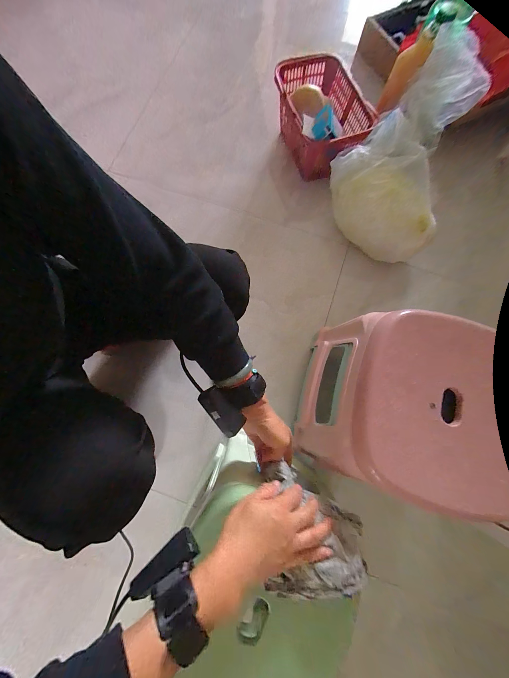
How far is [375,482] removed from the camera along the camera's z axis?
322 millimetres

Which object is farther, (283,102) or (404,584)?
(283,102)

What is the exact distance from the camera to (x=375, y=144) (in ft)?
1.97

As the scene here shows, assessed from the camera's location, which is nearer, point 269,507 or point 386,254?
point 269,507

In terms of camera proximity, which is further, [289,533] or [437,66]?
[437,66]

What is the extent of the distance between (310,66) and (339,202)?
1.236 ft

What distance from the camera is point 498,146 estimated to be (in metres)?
0.83

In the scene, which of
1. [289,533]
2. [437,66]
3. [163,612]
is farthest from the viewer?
[437,66]

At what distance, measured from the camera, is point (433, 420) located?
32.8 cm

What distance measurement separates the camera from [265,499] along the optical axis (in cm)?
31.0

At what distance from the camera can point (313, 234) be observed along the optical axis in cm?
71.2

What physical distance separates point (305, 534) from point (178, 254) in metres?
0.37

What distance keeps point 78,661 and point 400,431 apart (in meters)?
0.39

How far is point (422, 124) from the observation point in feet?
1.98

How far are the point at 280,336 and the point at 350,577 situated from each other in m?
0.48

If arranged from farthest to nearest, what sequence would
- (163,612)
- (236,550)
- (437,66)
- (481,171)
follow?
(481,171), (437,66), (236,550), (163,612)

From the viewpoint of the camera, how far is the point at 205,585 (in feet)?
0.76

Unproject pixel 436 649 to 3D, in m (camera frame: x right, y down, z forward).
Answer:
(0.399, 0.682, 0.526)

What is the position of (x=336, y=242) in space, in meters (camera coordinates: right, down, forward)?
(0.240, -0.282, 0.704)

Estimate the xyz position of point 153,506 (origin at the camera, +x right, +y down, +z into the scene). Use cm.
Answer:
(-23.6, 39.0, 56.1)

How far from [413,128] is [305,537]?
912 millimetres

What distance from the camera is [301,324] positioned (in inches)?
26.38

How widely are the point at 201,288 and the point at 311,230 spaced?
1.830ft
